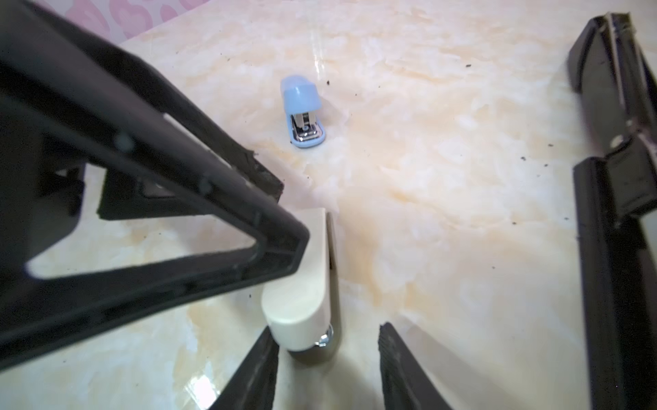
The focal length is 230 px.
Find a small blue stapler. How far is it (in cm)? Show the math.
Location: (302, 103)
Opposite edges: (285, 114), (320, 107)
Apparent span = √((320 - 285)² + (114 - 107)²) = 36 px
Real span ≈ 2.5 cm
Depth = focal length × real span / apparent span = 230 × 2.5 / 36 = 16.0 cm
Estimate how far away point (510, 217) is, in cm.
13.1
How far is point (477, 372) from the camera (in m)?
0.10
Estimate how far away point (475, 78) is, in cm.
20.3
